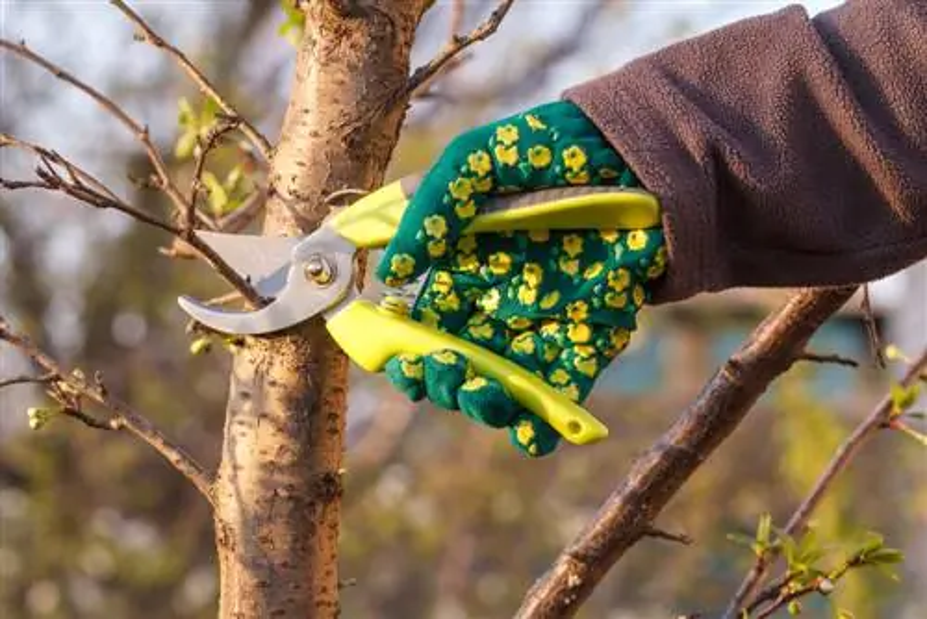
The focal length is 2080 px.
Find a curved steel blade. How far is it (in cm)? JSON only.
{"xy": [290, 293], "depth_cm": 92.1}
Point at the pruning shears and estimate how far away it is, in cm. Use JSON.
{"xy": [386, 317], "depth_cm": 88.0}
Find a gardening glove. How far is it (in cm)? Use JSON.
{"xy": [518, 269], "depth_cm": 87.8}
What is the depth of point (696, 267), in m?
0.860
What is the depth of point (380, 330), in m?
0.879
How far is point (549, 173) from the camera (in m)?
0.856
